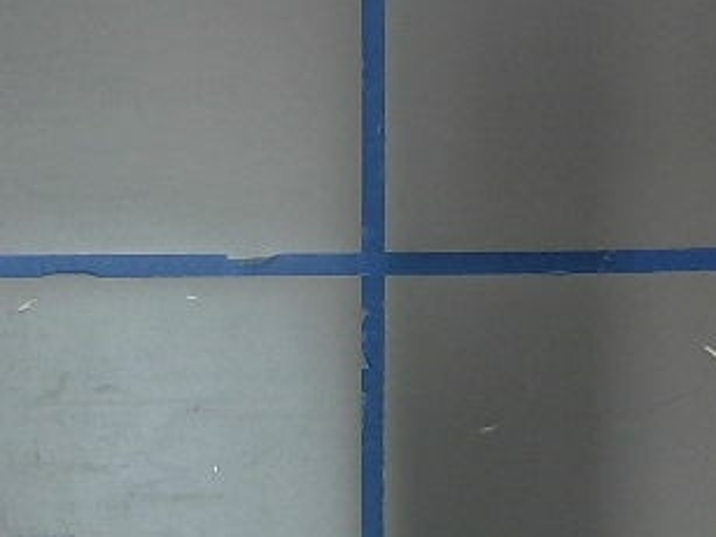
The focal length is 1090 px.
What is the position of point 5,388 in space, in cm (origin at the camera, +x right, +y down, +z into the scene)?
(-15.7, 5.3, 47.9)

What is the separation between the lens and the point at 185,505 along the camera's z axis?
1.597ft

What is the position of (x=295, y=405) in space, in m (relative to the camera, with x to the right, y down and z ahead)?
(-0.028, 0.060, 0.481)

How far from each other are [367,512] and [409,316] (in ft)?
0.30

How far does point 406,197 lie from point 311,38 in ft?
0.26

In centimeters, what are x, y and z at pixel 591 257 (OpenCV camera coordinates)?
(10.0, -0.4, 47.4)

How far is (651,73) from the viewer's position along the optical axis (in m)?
0.46

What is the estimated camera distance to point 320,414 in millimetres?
482

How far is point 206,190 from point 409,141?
8.9 cm

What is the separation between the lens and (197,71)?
462 millimetres

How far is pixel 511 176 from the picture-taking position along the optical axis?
46.9cm

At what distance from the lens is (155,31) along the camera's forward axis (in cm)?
46.0

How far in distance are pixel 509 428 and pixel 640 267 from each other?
0.09 meters

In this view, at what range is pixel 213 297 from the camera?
0.47m

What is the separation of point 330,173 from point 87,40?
4.60 inches

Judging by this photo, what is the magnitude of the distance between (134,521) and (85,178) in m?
0.15

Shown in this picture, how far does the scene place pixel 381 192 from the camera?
469mm

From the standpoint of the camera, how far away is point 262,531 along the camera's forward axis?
48.9cm
